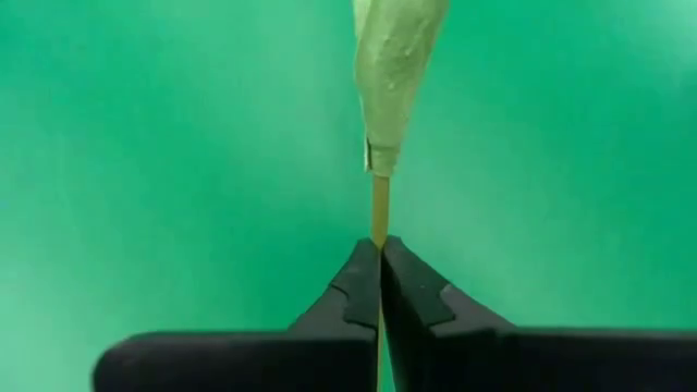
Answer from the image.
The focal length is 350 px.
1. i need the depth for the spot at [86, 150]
roughly 7.0in
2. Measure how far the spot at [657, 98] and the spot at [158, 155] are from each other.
roughly 9.8in
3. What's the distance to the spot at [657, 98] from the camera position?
roughly 6.8in
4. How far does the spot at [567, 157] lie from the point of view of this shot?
roughly 6.7in
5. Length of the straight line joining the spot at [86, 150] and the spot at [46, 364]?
roughly 4.1in
